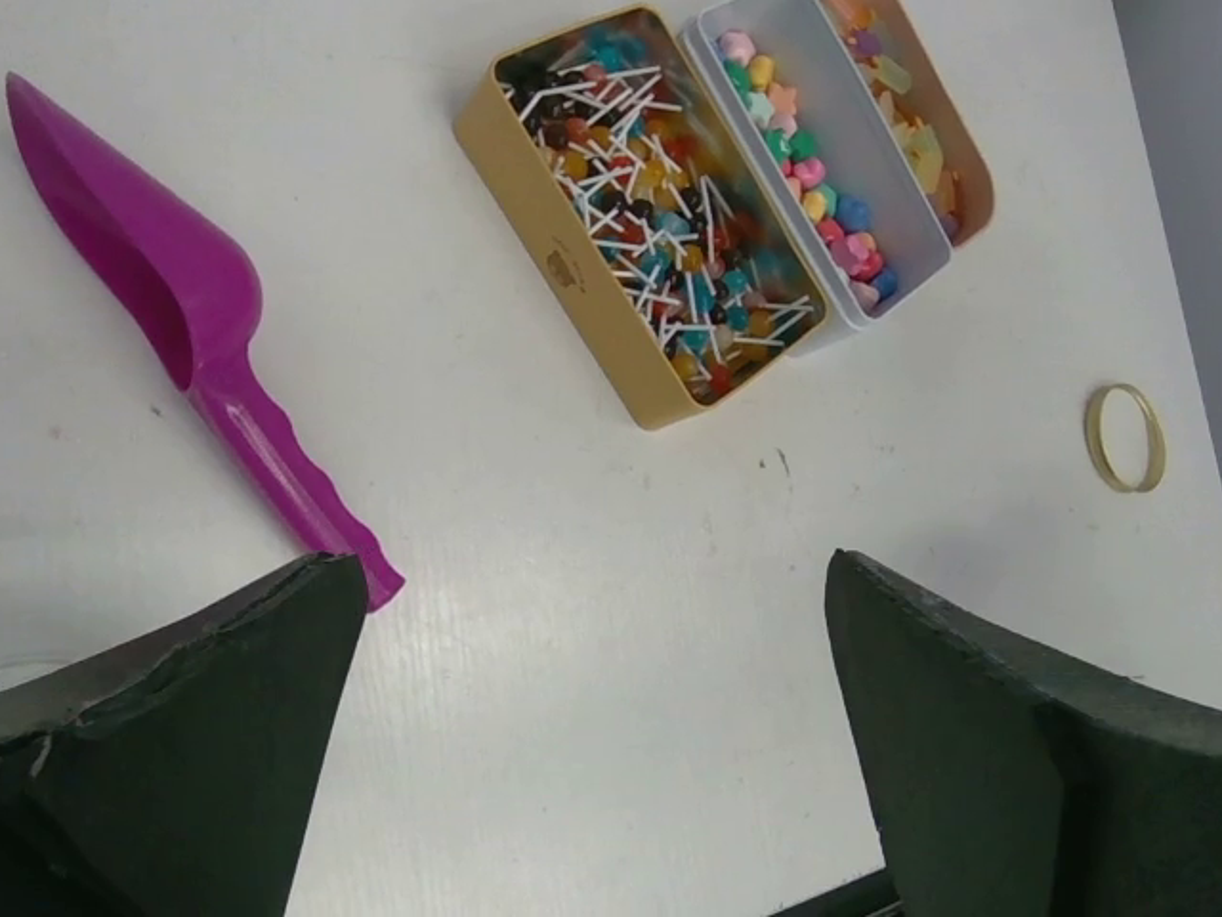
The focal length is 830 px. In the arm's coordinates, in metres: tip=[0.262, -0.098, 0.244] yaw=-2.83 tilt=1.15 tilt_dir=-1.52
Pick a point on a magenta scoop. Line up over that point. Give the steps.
Magenta scoop: at (176, 272)
Going straight down, the gripper lands at: (312, 607)
Gap right in the image ≈ -0.067 m
Gap up in the image ≈ 0.113 m
Image right, in the arm's axes = (cos(yaw), sin(yaw)) = (cos(-2.83), sin(-2.83)) = (-0.952, -0.307)
Image up, in the arm's axes = (-sin(yaw), cos(yaw)) = (0.307, -0.952)
Move = gap right * image right + gap up * image up = -0.067 * (-0.952, -0.307) + 0.113 * (0.307, -0.952) = (0.098, -0.087) m
Target = tip + move = (0.262, -0.098) + (0.098, -0.087) = (0.360, -0.185) m
Distance to move = sqrt(0.098^2 + (-0.087)^2) = 0.131 m
Lined up already (within 0.02 m)? 0.131 >= 0.02, so no
